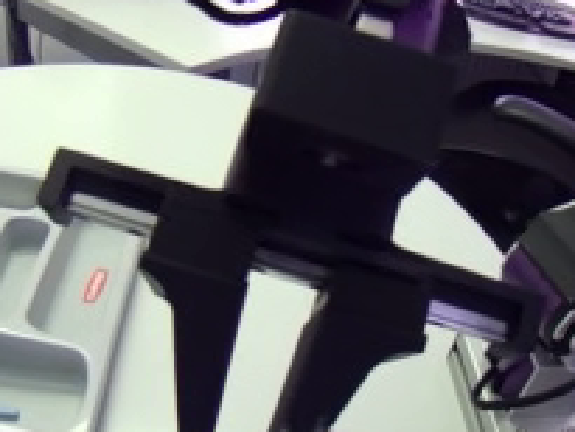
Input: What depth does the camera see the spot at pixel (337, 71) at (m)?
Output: 0.138 m
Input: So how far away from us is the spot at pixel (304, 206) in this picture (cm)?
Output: 17.7 cm
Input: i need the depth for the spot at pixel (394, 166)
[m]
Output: 0.147 m
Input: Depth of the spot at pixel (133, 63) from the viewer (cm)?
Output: 103.3 cm
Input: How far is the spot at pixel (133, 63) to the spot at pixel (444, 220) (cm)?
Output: 61.7 cm
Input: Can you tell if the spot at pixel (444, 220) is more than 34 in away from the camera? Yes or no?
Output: no
